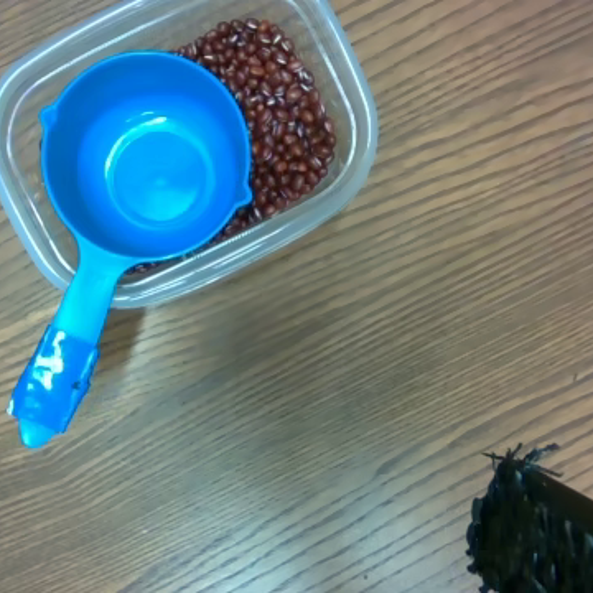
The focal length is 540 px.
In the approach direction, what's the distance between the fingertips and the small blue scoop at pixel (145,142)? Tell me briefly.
19.7 cm more.
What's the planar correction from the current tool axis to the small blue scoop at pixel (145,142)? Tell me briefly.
Go 4.3 cm to the left and 3.0 cm up.
